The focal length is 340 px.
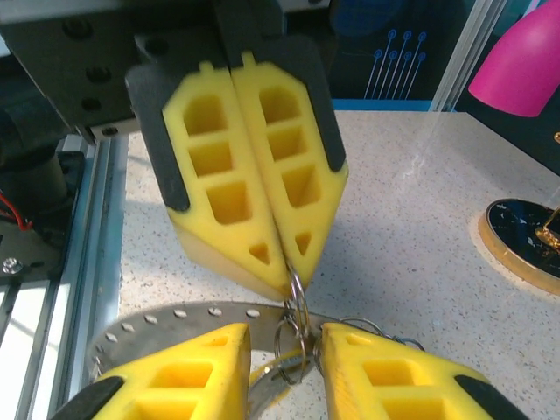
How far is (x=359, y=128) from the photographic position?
62.7 centimetres

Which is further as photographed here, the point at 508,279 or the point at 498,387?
the point at 508,279

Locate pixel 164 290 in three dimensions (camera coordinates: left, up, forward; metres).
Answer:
(0.105, -0.069, 0.309)

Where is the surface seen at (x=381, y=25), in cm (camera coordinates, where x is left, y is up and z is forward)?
(-19.7, 36.7, 66.4)

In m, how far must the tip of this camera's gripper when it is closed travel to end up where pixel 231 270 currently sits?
0.02

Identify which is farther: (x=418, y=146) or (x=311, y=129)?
(x=418, y=146)

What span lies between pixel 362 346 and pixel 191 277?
27.1cm

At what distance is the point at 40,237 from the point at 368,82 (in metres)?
0.67

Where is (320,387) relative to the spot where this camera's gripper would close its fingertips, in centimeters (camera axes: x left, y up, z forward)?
(-2.9, -10.0, 17.1)

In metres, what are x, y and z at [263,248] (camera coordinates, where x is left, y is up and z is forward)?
(0.005, -0.009, 0.090)

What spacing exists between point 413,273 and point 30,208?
394 mm

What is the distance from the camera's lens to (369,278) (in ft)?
1.16

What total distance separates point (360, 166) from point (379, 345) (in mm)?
469

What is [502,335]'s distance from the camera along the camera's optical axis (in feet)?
1.06

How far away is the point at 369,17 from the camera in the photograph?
0.65 metres

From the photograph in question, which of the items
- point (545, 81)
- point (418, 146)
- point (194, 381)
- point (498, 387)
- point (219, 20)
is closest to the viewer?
point (194, 381)

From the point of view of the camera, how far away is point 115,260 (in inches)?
13.01

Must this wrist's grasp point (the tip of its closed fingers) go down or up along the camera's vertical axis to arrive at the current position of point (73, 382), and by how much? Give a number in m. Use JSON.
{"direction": "down", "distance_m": 0.087}

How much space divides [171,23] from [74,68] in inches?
1.20

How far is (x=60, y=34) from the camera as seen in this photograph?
0.09 meters

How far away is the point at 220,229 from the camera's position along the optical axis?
87mm

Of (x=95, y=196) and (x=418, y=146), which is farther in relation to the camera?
(x=418, y=146)

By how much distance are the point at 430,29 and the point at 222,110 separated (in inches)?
30.51

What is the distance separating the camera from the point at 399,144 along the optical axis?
59.7 centimetres

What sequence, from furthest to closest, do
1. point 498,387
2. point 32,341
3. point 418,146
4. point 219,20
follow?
point 418,146, point 498,387, point 32,341, point 219,20

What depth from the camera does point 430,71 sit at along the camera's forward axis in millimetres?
769

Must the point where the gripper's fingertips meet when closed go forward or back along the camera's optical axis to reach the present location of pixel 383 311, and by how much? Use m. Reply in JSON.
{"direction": "forward", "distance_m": 0.232}
